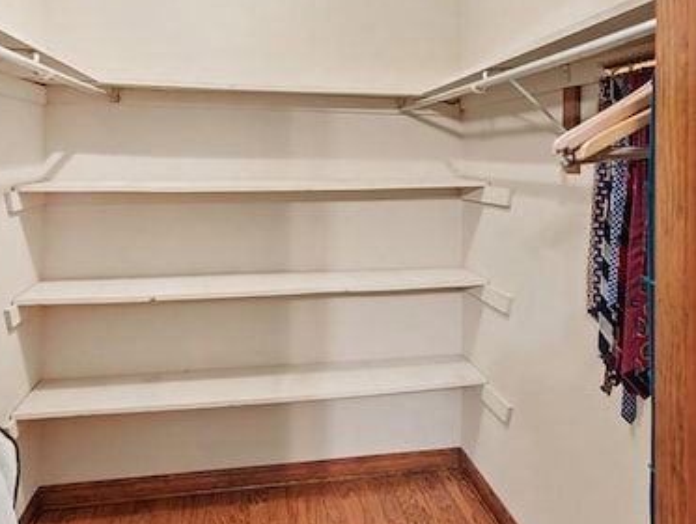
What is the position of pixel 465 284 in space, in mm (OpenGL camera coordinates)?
(479, -76, -2220)

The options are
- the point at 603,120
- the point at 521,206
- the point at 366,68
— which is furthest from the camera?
the point at 366,68

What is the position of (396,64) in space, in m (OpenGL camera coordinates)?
(0.22, 0.91, -2.30)

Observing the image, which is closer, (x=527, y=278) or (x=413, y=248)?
(x=527, y=278)

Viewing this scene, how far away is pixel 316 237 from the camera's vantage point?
2.35m

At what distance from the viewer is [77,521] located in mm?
2194

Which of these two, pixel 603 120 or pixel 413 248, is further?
pixel 413 248

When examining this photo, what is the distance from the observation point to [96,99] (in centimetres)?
206

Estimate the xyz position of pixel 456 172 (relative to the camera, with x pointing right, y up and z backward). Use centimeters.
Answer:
(49, 42, -239)

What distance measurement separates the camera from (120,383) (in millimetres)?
2188

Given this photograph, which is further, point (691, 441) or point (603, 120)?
point (603, 120)

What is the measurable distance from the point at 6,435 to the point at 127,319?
919 millimetres

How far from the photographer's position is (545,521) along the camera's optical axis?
1928mm

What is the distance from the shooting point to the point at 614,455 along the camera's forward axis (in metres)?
1.55

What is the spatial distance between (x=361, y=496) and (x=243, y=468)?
512 mm

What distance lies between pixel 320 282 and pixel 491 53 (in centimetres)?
117

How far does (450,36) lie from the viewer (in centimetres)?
232

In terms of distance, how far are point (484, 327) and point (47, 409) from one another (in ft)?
5.64

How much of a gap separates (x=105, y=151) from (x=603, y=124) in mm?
1902

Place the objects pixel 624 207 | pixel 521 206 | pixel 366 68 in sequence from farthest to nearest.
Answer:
pixel 366 68 → pixel 521 206 → pixel 624 207

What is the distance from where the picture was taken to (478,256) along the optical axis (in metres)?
2.31

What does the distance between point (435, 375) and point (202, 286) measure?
41.1 inches

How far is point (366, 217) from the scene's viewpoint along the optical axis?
7.81 feet
